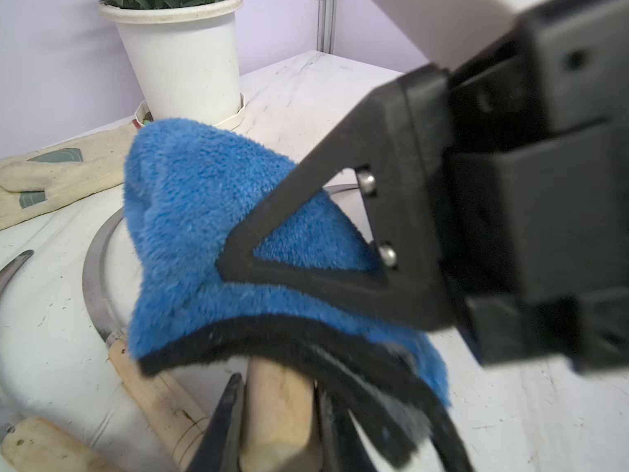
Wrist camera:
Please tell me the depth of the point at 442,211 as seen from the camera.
7.5 cm from the camera.
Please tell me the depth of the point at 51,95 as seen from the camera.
35.2 cm from the camera.
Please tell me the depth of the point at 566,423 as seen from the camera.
18.0 cm from the camera.
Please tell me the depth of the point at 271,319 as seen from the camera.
9.3 cm from the camera.
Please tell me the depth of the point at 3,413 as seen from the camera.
14.6 cm from the camera.
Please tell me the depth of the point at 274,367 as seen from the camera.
8.5 cm from the camera.
